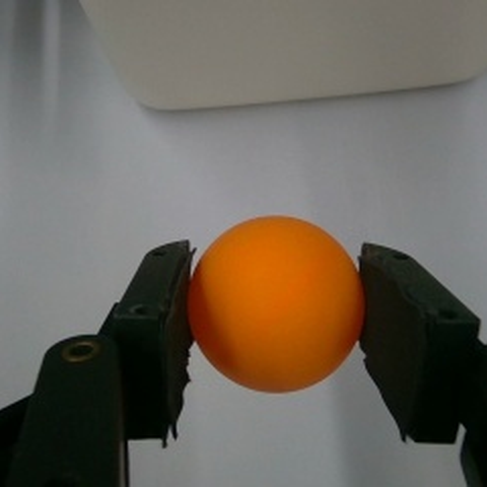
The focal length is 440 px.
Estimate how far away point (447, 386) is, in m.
0.067
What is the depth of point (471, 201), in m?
0.274
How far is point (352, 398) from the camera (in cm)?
24.5
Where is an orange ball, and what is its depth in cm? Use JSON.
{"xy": [274, 307], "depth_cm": 7.2}
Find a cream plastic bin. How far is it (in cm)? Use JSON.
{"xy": [203, 53], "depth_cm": 22.4}
